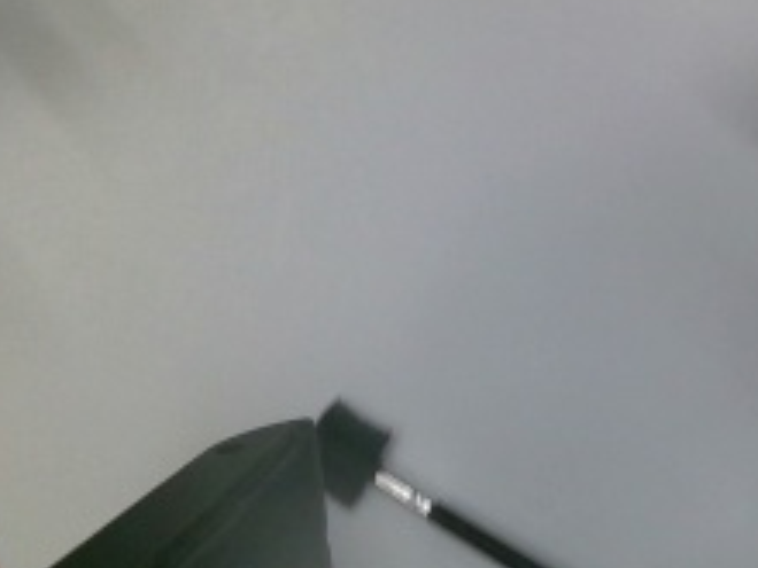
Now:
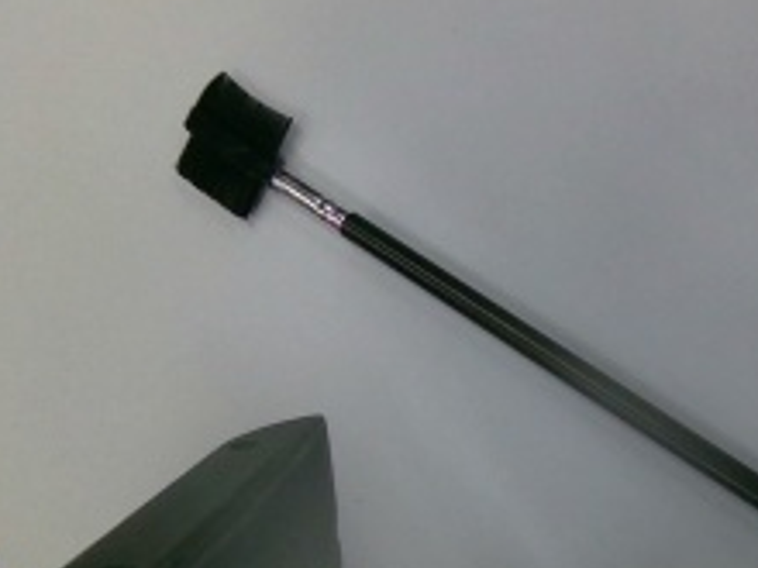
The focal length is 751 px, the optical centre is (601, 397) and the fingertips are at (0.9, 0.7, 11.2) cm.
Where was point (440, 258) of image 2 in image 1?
[509, 535]
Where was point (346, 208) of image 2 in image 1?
[432, 495]
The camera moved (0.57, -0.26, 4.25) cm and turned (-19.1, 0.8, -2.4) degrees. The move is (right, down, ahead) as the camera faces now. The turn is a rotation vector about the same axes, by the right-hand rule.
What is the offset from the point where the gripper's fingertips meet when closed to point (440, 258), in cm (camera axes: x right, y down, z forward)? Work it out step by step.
In image 1: (509, 535)
Lens distortion: small
With the camera's turn undone = (509, 535) rotated by (19.1, -0.8, 2.4) degrees = (498, 278)
Parallax in x = 498 - 440 = 58 px
Pixels from centre = 498 - 601 = -103 px
Depth = (focal length * move right - pixels from centre * move ahead) / parallax = (751 * 0.57 - (-103) * 4.25) / 58 = (428.07 - (-437.75)) / 58 = 865.82 / 58 = 14.9 cm
Right of the camera = (x - centre x) * depth / focal length = (440 - 601) * 14.9 / 751 = -3.2 cm
Down from the camera = (y - centre y) * depth / focal length = (258 - 397) * 14.9 / 751 = -2.8 cm
Offset = (right, down, depth) - fingertips = (-3.2, -2.8, 14.9) - (0.9, 0.7, 11.2) = (-4.1, -3.5, 3.7) cm
Between the fingers? no
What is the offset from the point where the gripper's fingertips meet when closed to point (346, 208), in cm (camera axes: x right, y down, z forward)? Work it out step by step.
In image 1: (432, 495)
Lens distortion: small
With the camera's turn undone = (432, 495) rotated by (19.1, -0.8, 2.4) degrees = (420, 234)
Parallax in x = 420 - 346 = 74 px
Pixels from centre = 420 - 601 = -181 px
Depth = (focal length * move right - pixels from centre * move ahead) / parallax = (751 * 0.57 - (-181) * 4.25) / 74 = (428.07 - (-769.25)) / 74 = 1197.32 / 74 = 16.2 cm
Right of the camera = (x - centre x) * depth / focal length = (346 - 601) * 16.2 / 751 = -5.5 cm
Down from the camera = (y - centre y) * depth / focal length = (208 - 397) * 16.2 / 751 = -4.1 cm
Offset = (right, down, depth) - fingertips = (-5.5, -4.1, 16.2) - (0.9, 0.7, 11.2) = (-6.4, -4.8, 5.0) cm
Between the fingers? no
